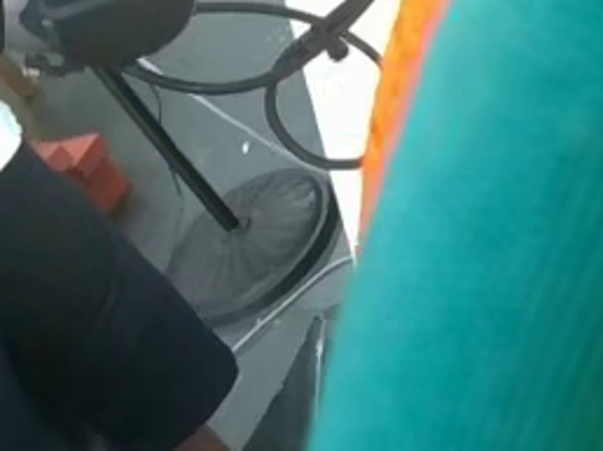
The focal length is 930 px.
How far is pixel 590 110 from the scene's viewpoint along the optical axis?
2.18 inches

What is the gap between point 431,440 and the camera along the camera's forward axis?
0.061 m

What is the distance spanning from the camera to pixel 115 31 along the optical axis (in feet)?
1.163

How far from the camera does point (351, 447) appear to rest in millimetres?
65

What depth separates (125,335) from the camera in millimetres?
781

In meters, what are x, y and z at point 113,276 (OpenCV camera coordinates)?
(-0.155, 0.043, 0.779)

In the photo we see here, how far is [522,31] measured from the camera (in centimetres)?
5.7

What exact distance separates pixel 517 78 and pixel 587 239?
0.011m

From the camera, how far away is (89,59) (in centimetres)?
36.1

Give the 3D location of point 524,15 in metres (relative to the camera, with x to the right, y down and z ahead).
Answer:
(0.014, -0.013, 0.057)

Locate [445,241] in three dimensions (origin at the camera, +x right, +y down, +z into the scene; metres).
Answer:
(0.010, 0.001, 0.060)

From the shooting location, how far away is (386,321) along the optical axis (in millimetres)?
63

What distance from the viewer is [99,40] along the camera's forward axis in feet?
1.167
